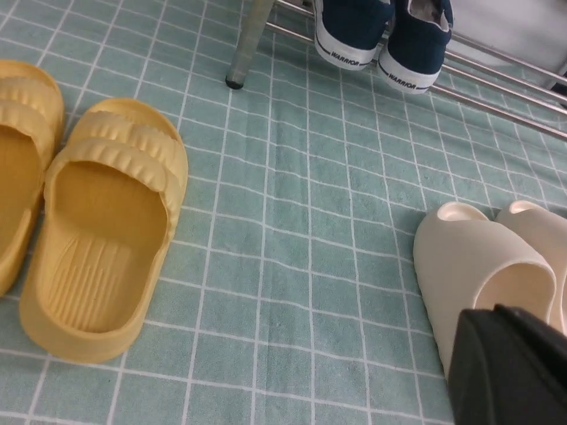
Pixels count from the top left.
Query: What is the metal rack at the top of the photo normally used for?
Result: Storing shoes
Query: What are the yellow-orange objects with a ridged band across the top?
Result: They are a pair of yellow-orange slippers.
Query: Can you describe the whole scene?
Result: Yellow slippers on the left and cream-coloured footwear on the right sit on a blue-green floor marked with a grid of pale lines. A metal rack near the top holds a pair of dark blue shoes with white parts. Part of a dark gripper shows in the lower right corner.
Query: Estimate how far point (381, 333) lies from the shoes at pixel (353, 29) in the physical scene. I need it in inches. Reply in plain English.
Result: Around 12.1 inches.
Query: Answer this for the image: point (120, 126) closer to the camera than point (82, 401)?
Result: no
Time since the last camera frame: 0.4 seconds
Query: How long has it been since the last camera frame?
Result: 0.4 seconds
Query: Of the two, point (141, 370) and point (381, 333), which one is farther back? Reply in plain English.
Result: I think point (381, 333).
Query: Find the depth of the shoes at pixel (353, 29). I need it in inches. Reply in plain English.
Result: It's roughly 21.7 inches from the lens.
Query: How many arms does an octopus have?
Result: Eight
